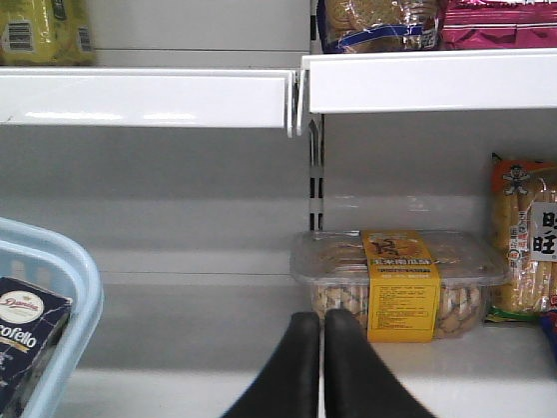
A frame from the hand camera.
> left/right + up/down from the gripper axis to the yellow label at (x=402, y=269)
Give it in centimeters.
9.2 centimeters to the right, 16.4 centimeters down.
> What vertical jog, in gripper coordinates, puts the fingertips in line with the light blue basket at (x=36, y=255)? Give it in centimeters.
7.2 centimeters down.
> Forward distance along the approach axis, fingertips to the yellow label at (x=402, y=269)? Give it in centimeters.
36.9 centimeters.
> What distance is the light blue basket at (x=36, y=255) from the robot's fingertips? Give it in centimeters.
29.2 centimeters.
